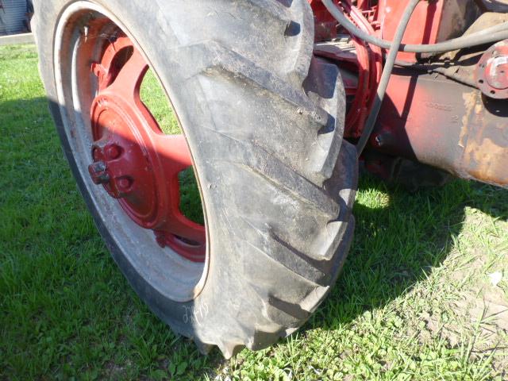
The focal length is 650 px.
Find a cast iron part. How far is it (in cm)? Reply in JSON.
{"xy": [139, 152], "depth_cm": 215.3}
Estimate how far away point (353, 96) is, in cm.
216.5
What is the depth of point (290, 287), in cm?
176.7
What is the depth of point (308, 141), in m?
1.696
